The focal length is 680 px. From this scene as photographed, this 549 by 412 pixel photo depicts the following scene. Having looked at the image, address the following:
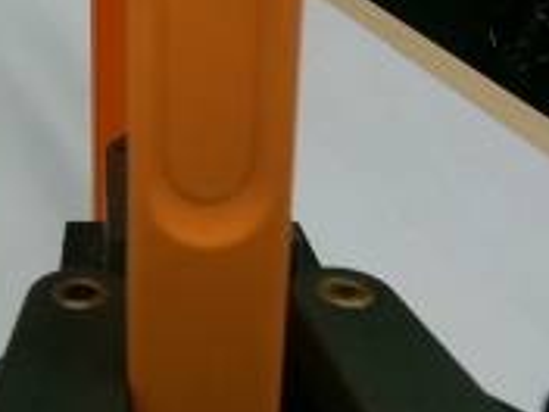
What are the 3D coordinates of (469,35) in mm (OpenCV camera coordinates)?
(422, -383, 1615)

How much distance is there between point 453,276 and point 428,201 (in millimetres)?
52

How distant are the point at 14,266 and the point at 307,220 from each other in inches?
5.29

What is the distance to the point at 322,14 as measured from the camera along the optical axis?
0.515 metres

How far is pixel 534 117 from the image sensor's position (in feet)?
1.770

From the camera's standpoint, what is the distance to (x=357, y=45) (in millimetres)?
488

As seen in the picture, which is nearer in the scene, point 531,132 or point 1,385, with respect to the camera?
point 1,385

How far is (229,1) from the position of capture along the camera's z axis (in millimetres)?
53

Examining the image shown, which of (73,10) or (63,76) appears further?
(73,10)

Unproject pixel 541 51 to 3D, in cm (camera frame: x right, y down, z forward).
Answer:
(69.1, -41.8, 197.8)

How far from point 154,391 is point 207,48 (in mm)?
32

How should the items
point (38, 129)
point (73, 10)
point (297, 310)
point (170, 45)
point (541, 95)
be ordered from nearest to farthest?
point (170, 45), point (297, 310), point (38, 129), point (73, 10), point (541, 95)

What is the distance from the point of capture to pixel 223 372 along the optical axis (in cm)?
6.5

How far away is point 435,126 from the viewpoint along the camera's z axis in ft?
1.402

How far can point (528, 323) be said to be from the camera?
31.1cm

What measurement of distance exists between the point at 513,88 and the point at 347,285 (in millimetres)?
2014

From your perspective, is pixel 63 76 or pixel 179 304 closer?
pixel 179 304

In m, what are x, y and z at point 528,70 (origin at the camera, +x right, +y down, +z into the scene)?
(0.663, -0.371, 1.990)

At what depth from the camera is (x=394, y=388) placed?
66 millimetres

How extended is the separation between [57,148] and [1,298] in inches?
3.58

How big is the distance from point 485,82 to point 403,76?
11.5 centimetres

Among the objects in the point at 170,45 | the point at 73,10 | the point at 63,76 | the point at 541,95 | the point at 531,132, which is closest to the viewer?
the point at 170,45

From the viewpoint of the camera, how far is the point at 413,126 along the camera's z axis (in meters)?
0.419
